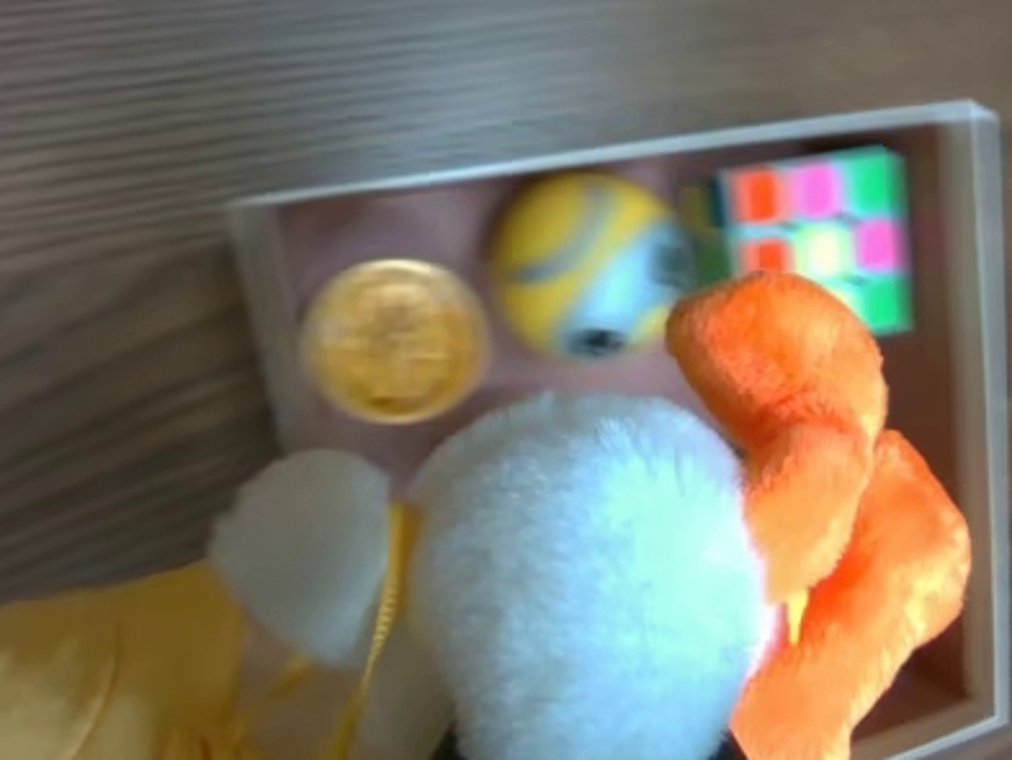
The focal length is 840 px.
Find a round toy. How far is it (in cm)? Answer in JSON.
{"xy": [590, 261], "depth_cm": 23.5}
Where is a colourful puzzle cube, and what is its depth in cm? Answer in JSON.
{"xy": [804, 215], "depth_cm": 24.8}
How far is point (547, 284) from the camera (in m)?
0.237
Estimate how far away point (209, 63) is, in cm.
24.8
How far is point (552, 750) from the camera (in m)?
0.076
